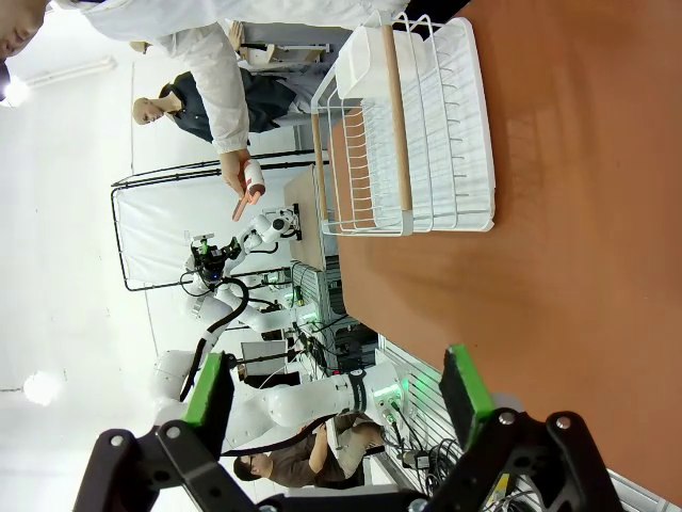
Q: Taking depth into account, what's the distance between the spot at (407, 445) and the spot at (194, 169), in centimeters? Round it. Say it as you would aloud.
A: Three hundred twenty-one centimetres.
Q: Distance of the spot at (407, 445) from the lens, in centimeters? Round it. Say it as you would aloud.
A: One hundred five centimetres.
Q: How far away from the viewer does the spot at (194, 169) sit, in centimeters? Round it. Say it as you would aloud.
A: Three hundred forty-three centimetres.
